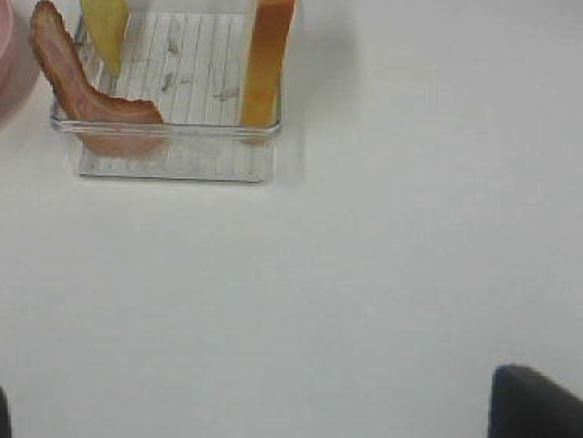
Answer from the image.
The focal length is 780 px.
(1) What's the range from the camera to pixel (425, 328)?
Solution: 0.413 metres
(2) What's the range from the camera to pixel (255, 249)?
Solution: 0.441 metres
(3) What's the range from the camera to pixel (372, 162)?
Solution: 0.490 metres
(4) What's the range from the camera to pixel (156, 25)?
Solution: 0.570 metres
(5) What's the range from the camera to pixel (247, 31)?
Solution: 0.477 metres
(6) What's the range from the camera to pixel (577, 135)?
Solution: 0.514 metres
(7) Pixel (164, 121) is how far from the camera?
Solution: 0.480 metres
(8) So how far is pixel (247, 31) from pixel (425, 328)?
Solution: 0.207 metres
